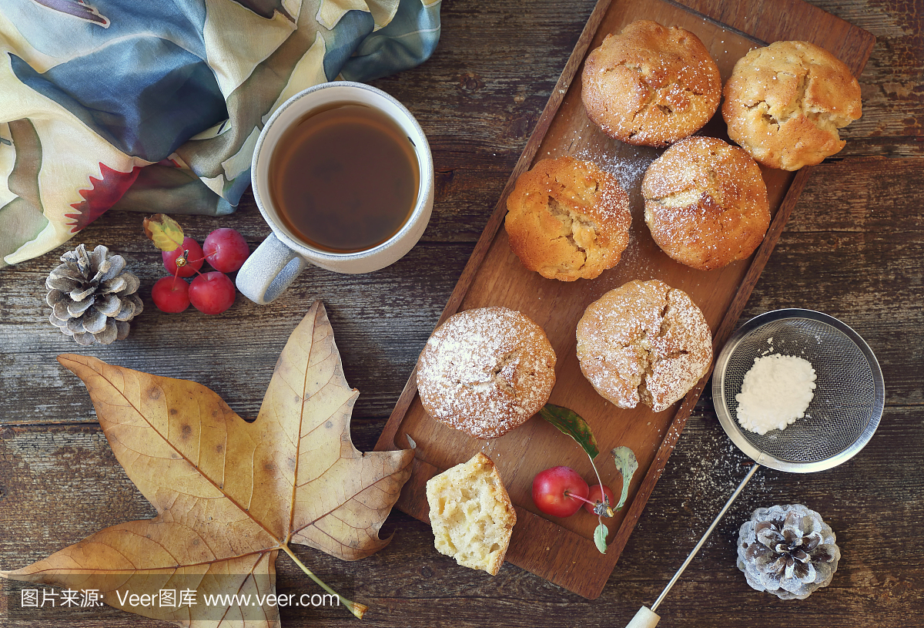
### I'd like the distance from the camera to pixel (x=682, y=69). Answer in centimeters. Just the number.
31.2

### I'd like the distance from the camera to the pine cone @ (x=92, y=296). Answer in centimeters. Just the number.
32.7

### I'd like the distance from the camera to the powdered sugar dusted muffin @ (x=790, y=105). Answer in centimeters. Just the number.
31.1

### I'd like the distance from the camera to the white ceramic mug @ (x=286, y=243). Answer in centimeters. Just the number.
27.5

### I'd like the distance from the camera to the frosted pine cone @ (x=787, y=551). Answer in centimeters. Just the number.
32.8

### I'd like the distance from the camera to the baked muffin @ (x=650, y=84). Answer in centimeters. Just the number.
31.1

